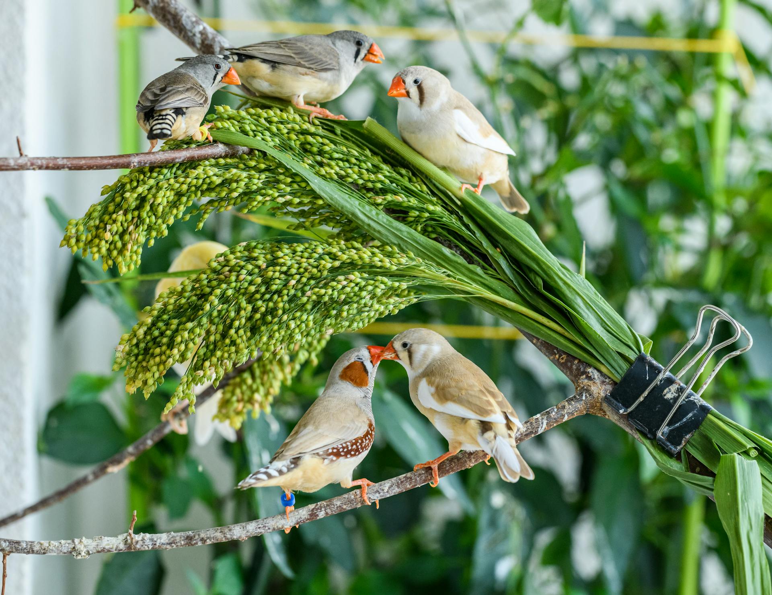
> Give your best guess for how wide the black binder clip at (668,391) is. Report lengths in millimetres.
~45 millimetres
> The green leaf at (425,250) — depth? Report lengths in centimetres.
~45.7 centimetres
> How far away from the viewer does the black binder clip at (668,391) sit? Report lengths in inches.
~17.5 inches
